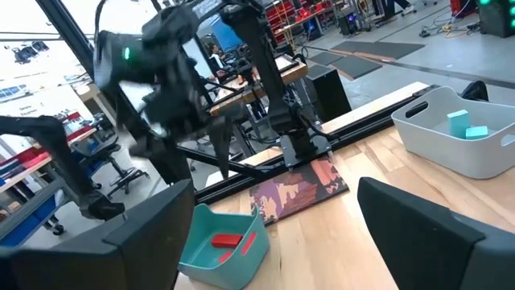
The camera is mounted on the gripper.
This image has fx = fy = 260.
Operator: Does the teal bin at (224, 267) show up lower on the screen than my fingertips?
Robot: yes
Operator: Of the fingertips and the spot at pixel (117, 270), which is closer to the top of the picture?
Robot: the fingertips
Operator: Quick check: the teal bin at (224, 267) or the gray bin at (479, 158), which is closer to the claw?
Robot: teal bin
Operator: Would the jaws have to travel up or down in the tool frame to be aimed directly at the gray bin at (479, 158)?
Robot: down
